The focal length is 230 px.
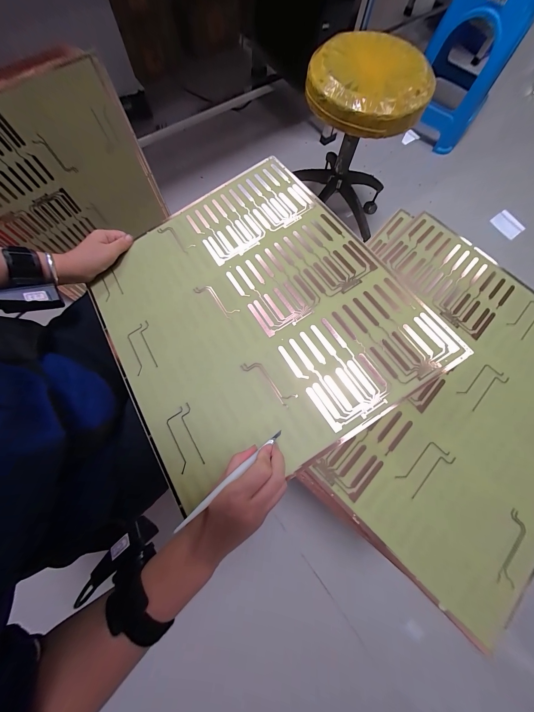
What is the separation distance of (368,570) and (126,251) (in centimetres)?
109.6

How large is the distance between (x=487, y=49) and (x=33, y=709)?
2.682m

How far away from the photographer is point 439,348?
1.015 ft

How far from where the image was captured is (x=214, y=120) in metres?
0.996

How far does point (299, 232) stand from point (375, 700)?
4.102 ft

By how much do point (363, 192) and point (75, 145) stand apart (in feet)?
3.507

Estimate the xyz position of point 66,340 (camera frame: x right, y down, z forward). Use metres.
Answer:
(-0.346, -0.026, 0.397)

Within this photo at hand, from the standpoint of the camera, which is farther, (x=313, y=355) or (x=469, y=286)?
(x=469, y=286)

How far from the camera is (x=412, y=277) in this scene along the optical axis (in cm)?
39.5

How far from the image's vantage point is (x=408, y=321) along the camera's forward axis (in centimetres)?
32.3

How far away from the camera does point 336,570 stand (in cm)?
68.8

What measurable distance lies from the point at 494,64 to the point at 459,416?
1.561m

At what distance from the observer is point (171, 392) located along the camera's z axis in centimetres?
33.8

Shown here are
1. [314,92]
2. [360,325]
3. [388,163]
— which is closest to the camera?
[360,325]

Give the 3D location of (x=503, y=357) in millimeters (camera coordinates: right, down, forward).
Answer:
(370, 3, 360)

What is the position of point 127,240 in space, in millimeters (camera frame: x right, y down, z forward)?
(-260, -216, 429)

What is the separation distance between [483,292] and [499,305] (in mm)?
33

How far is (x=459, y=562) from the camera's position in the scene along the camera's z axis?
0.277 m

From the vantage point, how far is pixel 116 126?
59.0cm

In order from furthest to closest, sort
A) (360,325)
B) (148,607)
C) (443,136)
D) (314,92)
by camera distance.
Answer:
(443,136) > (314,92) > (360,325) > (148,607)

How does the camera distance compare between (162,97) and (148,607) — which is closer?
(148,607)

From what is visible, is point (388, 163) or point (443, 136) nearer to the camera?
point (443, 136)

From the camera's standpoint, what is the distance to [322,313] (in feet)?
1.137
